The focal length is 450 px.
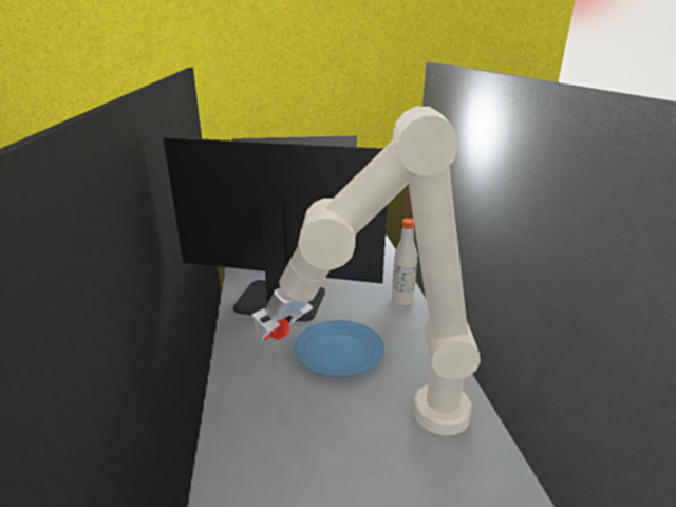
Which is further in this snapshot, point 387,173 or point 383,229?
point 383,229

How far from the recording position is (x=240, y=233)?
3.802 ft

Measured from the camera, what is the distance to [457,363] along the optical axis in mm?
753

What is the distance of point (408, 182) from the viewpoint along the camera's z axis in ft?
2.102

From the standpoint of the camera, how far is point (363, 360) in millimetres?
991

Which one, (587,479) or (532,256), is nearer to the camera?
(587,479)

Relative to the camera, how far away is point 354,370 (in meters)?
0.956

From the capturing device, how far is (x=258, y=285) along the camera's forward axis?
128.1 cm

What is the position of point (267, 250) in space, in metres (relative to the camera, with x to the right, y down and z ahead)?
(-0.176, -0.007, 1.133)

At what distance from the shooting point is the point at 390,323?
1.133 meters

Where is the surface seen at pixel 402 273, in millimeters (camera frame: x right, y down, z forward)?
(168, 50, 1169)

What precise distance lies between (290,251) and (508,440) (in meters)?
0.642

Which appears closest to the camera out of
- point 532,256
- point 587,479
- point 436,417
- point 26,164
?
point 26,164

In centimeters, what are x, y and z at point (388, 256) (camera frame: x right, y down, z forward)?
(16.4, 0.9, 148.1)

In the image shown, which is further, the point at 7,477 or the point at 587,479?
the point at 587,479

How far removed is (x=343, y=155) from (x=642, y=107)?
0.599 meters

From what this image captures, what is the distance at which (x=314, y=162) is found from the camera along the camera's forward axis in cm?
103.8

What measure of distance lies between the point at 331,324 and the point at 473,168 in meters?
0.872

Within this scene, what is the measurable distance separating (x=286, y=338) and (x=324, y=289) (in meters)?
0.228

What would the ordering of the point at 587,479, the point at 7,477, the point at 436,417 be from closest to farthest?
the point at 7,477 → the point at 436,417 → the point at 587,479

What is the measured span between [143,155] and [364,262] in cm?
58.9

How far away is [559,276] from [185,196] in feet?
3.216

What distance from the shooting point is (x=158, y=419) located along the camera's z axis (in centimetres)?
107.5
